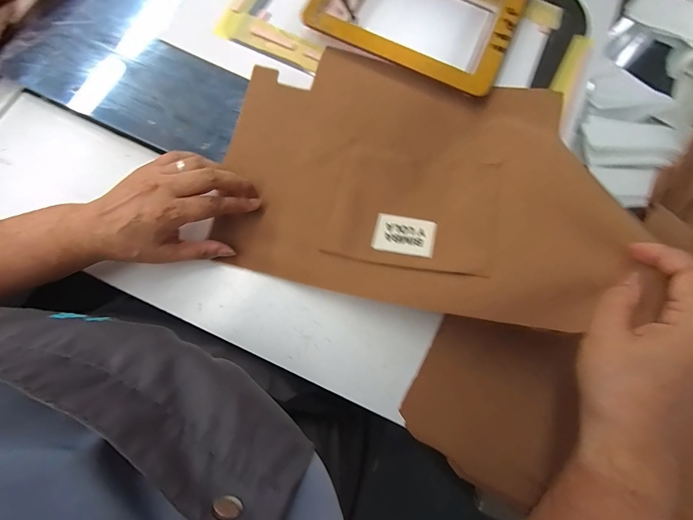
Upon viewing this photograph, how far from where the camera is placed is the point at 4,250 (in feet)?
0.843

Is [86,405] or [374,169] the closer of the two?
[86,405]

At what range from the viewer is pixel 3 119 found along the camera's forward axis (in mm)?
364

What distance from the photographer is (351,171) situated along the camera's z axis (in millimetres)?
358

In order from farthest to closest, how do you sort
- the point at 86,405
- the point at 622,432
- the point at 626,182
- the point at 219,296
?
1. the point at 626,182
2. the point at 219,296
3. the point at 622,432
4. the point at 86,405

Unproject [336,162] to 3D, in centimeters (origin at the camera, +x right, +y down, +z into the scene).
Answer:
(-1.2, -10.8, 35.9)

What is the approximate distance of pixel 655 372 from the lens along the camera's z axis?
0.192 metres

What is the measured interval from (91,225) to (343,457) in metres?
0.350

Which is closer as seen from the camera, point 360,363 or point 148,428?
point 148,428

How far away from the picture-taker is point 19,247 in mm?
261

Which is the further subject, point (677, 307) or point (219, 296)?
point (219, 296)

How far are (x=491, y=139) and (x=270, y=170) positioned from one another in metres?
0.247

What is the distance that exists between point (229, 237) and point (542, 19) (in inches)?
19.46

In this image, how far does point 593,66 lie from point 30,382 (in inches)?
24.22

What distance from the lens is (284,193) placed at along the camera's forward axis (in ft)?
1.136

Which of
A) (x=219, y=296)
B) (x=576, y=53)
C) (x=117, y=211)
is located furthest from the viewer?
(x=576, y=53)

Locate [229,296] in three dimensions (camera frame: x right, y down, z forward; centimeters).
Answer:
(-12.3, 3.9, 33.7)

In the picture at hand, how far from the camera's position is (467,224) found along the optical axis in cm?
32.3

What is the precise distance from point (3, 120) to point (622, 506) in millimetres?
654

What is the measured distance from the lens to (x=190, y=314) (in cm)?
33.0

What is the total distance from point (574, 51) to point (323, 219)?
0.396m

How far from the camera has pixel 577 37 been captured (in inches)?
16.61

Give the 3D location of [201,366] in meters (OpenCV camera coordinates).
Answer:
(-0.099, 0.073, 0.220)
